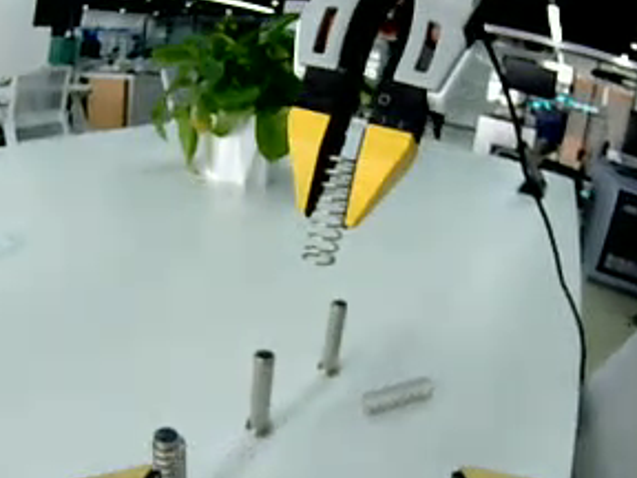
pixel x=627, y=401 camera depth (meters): 0.291
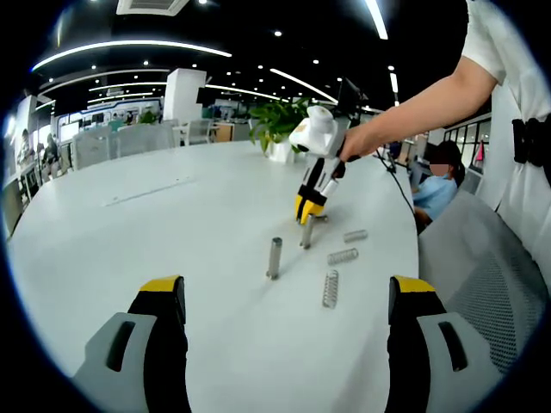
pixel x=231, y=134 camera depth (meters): 4.542
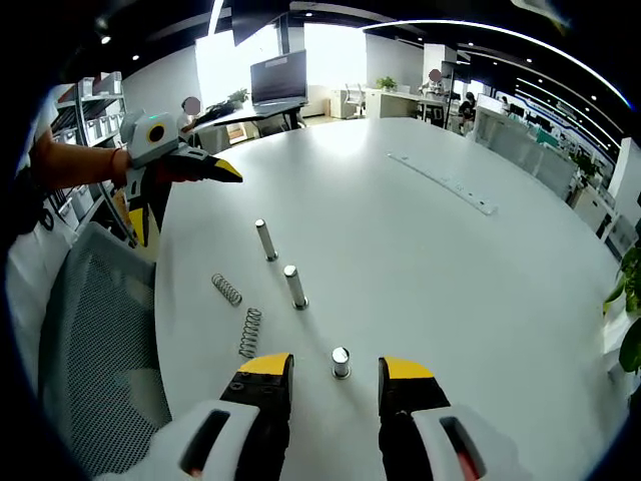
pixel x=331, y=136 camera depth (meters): 0.627
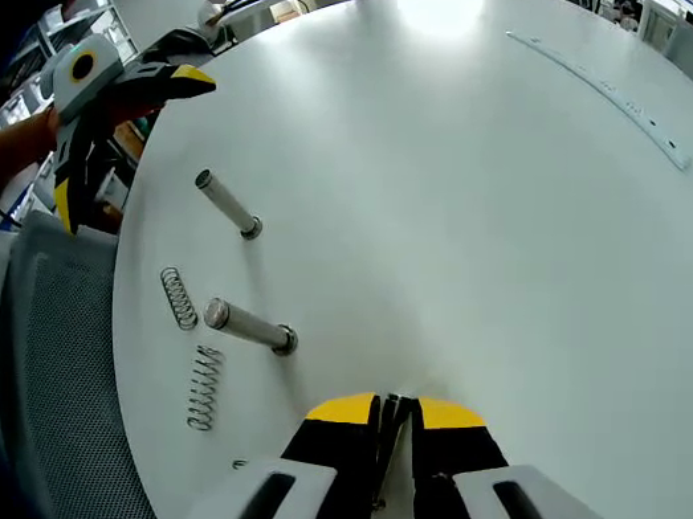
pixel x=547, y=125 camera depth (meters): 0.167
